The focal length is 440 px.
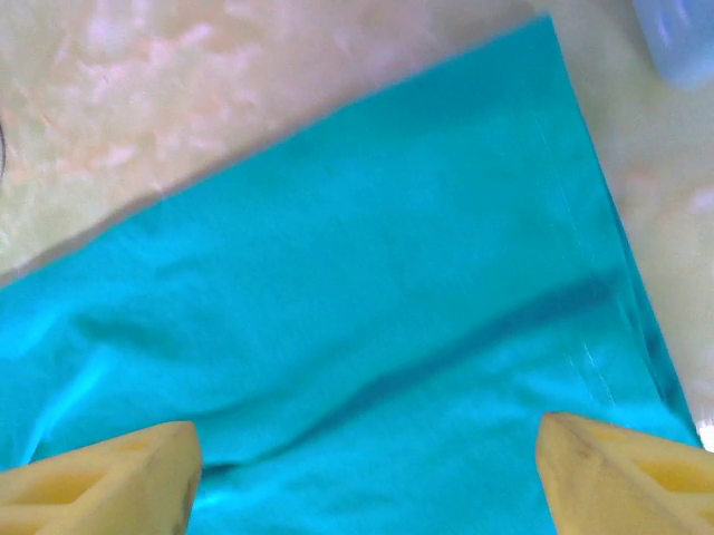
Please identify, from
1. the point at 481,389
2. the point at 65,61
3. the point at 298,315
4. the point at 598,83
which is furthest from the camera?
the point at 65,61

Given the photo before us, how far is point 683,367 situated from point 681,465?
88mm

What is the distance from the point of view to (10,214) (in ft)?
0.802

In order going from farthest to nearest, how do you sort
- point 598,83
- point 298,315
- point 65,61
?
point 65,61
point 298,315
point 598,83

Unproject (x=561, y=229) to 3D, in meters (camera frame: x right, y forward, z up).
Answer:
(0.067, 0.145, 0.013)

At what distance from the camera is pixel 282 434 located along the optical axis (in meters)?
0.193

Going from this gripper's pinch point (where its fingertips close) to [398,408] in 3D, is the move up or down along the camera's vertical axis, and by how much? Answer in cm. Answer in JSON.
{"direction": "down", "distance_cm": 2.0}

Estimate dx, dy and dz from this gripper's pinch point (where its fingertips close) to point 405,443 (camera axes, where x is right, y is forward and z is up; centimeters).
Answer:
(1.7, 8.2, -3.4)

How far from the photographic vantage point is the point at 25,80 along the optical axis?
0.738ft

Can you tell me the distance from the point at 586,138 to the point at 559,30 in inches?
1.42

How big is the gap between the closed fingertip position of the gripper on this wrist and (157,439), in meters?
0.042

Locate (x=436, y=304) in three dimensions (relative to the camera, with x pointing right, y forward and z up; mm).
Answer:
(29, 163, -14)

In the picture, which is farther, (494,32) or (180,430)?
(494,32)

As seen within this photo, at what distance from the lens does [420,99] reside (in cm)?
15.4

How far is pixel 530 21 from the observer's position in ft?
0.459

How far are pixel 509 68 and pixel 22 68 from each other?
0.242 m

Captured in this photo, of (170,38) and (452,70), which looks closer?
(452,70)

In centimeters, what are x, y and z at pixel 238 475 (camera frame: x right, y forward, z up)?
(-5.8, 20.5, -9.8)

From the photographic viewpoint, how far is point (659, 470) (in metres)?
0.071

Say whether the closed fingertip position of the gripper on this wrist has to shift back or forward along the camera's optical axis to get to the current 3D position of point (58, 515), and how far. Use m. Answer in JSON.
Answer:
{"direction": "back", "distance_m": 0.034}

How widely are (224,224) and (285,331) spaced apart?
0.176 ft

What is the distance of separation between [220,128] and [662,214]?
0.560 ft

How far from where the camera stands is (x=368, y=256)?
6.67 inches

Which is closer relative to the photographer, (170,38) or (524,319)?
(524,319)

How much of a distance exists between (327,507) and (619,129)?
0.614 feet

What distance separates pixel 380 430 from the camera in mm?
177

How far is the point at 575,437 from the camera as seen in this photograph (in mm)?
79
